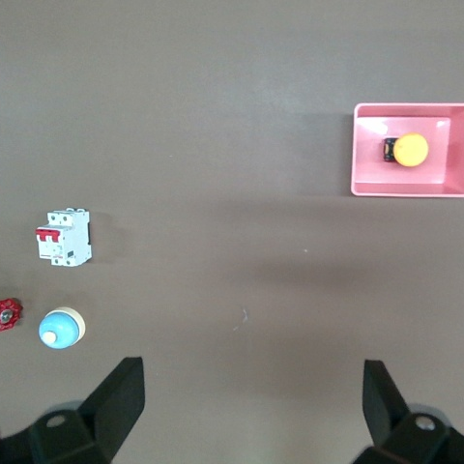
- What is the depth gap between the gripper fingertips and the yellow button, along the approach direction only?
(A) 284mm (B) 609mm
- A
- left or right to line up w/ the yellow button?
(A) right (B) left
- A
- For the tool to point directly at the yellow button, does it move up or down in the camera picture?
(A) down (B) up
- B
